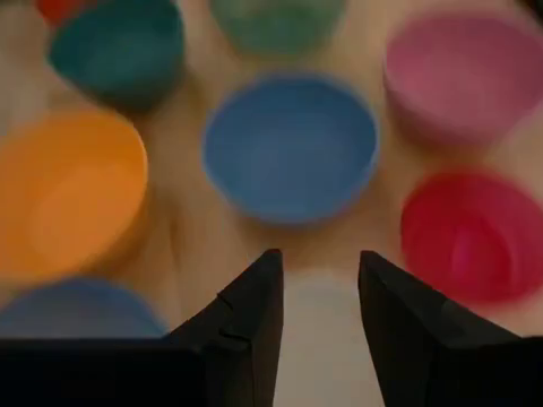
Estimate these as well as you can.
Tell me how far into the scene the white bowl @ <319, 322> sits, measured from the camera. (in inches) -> 12.2 inches
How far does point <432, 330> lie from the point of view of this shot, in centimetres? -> 6.0 centimetres
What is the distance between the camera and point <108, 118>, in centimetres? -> 35.8 centimetres
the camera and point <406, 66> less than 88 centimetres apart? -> yes
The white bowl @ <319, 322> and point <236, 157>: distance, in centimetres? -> 16.9 centimetres
